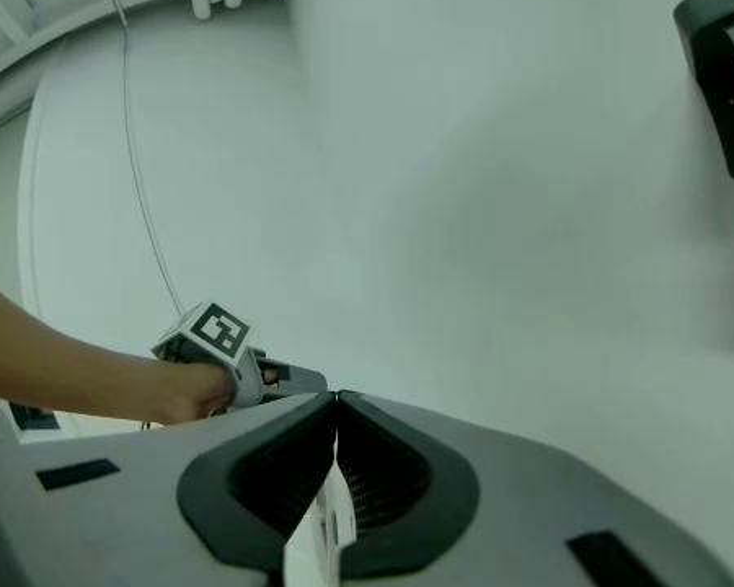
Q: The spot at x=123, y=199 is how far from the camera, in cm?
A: 68.2 centimetres
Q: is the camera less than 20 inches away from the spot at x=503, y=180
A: yes
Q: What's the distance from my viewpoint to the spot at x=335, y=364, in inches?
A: 41.1 inches
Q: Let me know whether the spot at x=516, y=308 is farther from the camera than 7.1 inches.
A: yes
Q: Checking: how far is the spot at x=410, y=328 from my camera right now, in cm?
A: 69.9 centimetres
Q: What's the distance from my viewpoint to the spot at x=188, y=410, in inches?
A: 7.2 inches
